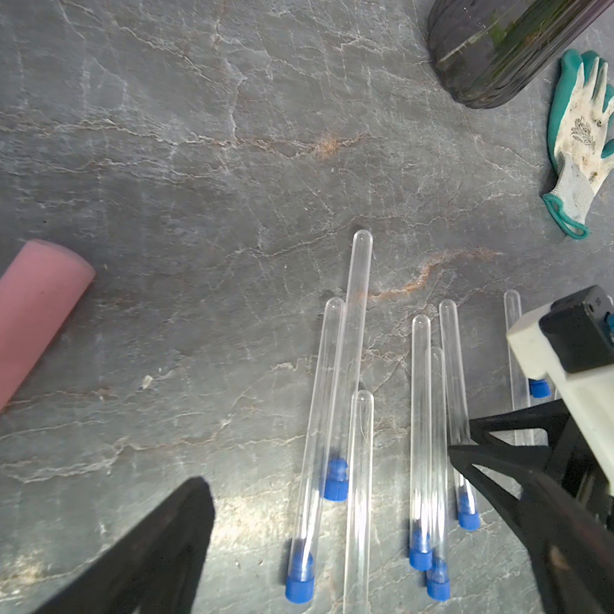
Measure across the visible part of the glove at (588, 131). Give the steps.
Real span ≈ 20.7 cm
Opposite edges: (579, 239), (595, 52)
Span in pixels = √((595 − 579)² + (239 − 52)²) = 188 px
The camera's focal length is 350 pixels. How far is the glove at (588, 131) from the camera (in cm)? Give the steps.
Distance from the camera = focal length × real span / span in pixels = 350 × 20.7 / 188 = 38.5 cm
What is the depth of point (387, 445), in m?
0.236
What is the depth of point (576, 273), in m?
0.380
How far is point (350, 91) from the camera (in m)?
0.247
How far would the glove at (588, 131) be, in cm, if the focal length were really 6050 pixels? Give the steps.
Distance from the camera = focal length × real span / span in pixels = 6050 × 20.7 / 188 = 666.1 cm
